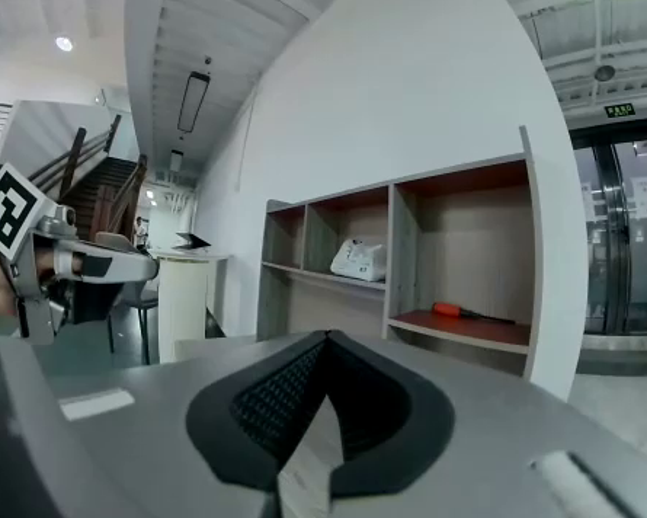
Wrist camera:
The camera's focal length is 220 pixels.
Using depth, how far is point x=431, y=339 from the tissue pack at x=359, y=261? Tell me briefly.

roughly 24.6 centimetres

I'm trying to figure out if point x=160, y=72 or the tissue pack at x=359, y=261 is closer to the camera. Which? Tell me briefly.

The tissue pack at x=359, y=261, I think.

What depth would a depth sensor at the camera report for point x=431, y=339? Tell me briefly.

Roughly 46.7 centimetres from the viewpoint.

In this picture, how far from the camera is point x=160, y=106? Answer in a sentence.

Point x=160, y=106 sits about 213.4 centimetres away.

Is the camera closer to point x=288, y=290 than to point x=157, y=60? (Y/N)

Y

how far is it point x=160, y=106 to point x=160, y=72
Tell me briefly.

~72.8 centimetres

